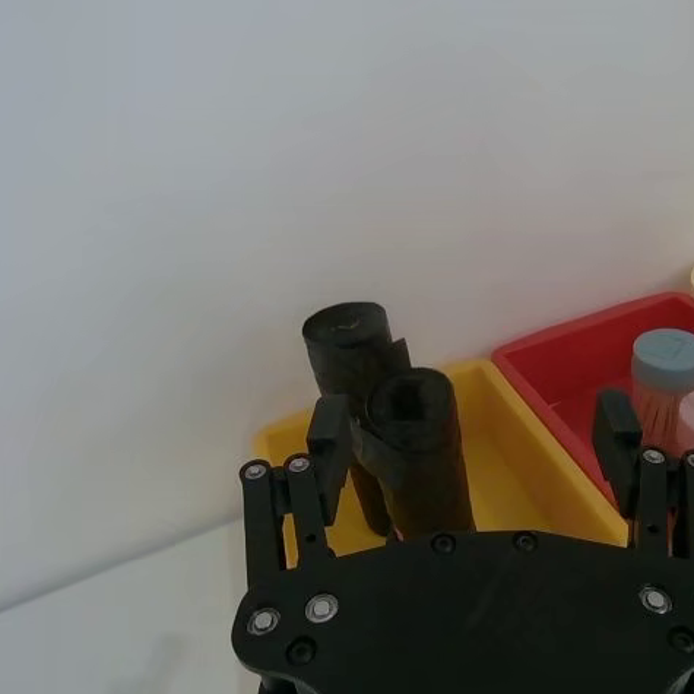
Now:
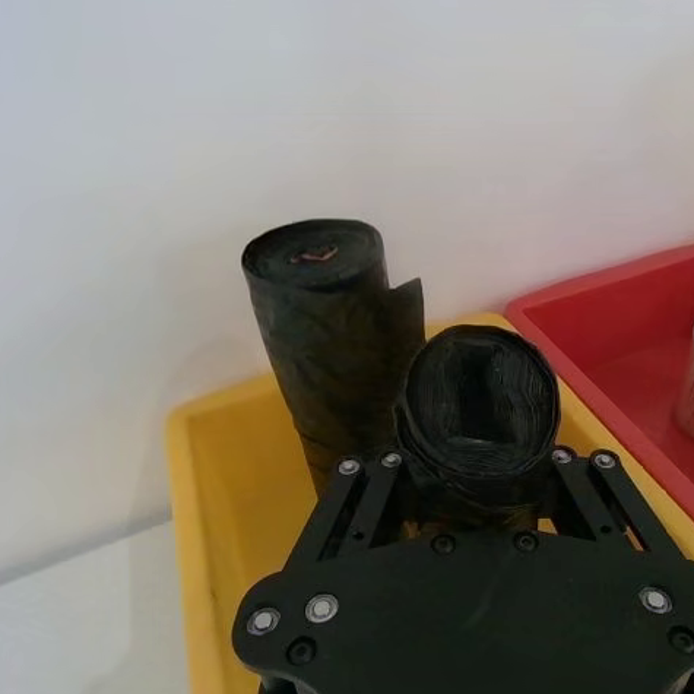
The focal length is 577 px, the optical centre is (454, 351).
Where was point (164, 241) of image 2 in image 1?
[254, 319]
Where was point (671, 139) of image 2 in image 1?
[613, 222]
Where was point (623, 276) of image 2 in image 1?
[585, 325]
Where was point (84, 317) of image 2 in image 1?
[204, 369]
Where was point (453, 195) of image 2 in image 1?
[445, 276]
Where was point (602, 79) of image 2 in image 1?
[549, 188]
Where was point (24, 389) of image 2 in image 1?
[166, 417]
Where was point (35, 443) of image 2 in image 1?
[170, 454]
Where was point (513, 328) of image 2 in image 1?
[497, 367]
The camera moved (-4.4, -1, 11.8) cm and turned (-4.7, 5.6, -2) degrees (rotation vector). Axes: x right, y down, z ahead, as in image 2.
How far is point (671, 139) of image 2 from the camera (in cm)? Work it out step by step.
Same point in image 1: (613, 222)
Lens distortion: small
With the camera's turn undone = (613, 222) rotated by (4.7, -5.6, 2) degrees = (562, 179)
Parallax in x = 562 - 671 = -109 px
Pixels from centre = 562 - 454 = 108 px
Depth = (focal length × move right - pixels from centre × move ahead) / parallax = (577 × (-4.4) - 108 × 11.8) / (-109) = (-2538.8 - 1274.4) / (-109) = -3813.2 / (-109) = 35.0 cm
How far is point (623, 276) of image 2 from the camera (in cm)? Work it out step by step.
Same point in image 1: (585, 325)
Lens distortion: small
With the camera's turn undone = (585, 325) rotated by (4.7, -5.6, 2) degrees = (529, 282)
Parallax in x = 529 - 623 = -94 px
Pixels from centre = 529 - 454 = 75 px
Depth = (focal length × move right - pixels from centre × move ahead) / parallax = (577 × (-4.4) - 75 × 11.8) / (-94) = (-2538.8 - 885) / (-94) = -3423.8 / (-94) = 36.4 cm
